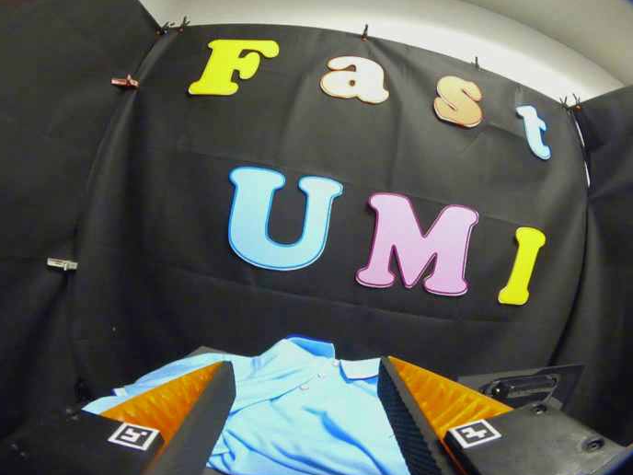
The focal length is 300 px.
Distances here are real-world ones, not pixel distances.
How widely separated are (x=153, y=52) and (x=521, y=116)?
5.390ft

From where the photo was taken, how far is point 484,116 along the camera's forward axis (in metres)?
0.94

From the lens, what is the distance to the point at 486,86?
955 millimetres

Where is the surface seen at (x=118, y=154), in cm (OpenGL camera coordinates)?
(-69.7, 33.3, -83.1)

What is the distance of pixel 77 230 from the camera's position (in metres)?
0.73

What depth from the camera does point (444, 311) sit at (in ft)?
2.89

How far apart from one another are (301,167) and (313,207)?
14.7 cm

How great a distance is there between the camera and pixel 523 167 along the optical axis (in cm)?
93.8

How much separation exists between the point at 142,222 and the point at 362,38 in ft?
3.84

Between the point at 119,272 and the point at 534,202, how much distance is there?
1.55 metres

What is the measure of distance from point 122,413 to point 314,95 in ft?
3.45

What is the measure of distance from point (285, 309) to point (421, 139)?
0.78 metres

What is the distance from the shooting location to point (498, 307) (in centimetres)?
89.4

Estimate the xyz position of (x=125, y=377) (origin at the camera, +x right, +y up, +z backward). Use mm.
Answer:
(-698, -600, -797)

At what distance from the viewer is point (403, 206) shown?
897mm

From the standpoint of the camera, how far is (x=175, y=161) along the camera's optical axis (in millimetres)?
864

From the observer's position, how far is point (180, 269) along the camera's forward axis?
84.4 centimetres

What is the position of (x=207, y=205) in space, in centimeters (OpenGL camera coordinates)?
(-33.3, 11.1, -86.1)
